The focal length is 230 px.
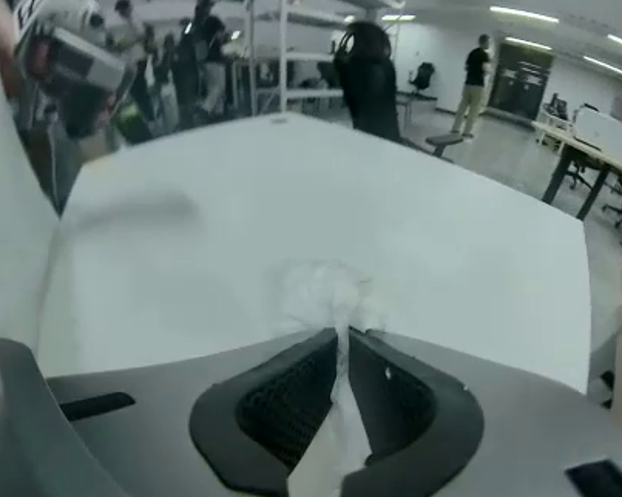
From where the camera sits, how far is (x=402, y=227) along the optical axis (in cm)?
23.8

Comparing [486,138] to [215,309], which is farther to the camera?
[486,138]

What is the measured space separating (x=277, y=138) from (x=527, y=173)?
3.402m

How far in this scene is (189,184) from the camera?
326 mm

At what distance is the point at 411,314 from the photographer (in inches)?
6.41

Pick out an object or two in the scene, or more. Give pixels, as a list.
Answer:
- tissue [323,283]

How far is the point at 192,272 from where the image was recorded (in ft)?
0.663

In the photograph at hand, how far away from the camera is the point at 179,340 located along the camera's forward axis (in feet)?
0.511

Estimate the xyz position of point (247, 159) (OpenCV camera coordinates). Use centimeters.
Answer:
(-11.3, -15.2, 38.7)

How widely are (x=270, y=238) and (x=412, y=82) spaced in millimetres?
7126

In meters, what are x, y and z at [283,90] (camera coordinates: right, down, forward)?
(-0.295, -1.461, 1.895)

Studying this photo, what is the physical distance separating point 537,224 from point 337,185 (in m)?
0.288

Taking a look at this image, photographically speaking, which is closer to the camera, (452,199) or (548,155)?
(452,199)

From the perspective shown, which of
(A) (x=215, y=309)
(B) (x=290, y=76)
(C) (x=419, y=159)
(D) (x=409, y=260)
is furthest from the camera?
(B) (x=290, y=76)

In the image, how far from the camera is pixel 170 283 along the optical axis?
19.3cm

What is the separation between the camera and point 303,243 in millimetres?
226

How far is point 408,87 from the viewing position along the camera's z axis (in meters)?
5.139

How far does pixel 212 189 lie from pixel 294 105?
85.89 inches
